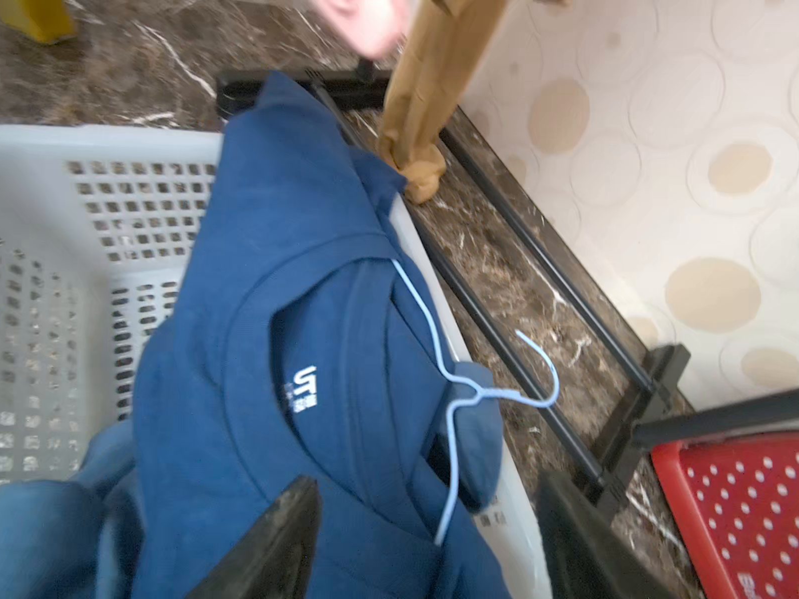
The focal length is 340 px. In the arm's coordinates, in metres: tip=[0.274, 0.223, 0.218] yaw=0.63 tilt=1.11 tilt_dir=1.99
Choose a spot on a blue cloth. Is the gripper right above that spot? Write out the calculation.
Blue cloth: at (290, 381)
Where the gripper would land: (365, 506)
Gap right in the image ≈ -0.043 m
Gap up in the image ≈ 0.055 m
Image right, in the arm's axes = (cos(yaw), sin(yaw)) = (cos(0.63), sin(0.63)) = (0.808, 0.589)
Image up, in the arm's axes = (-sin(yaw), cos(yaw)) = (-0.589, 0.808)
Move = gap right × image right + gap up × image up = -0.043 × (0.808, 0.589) + 0.055 × (-0.589, 0.808) = (-0.067, 0.019) m
Target = tip + move = (0.274, 0.223) + (-0.067, 0.019) = (0.207, 0.242) m
Distance to move = √((-0.067)² + 0.019²) = 0.070 m
Lined up (within 0.02 m)? 0.070 ≥ 0.02, so no
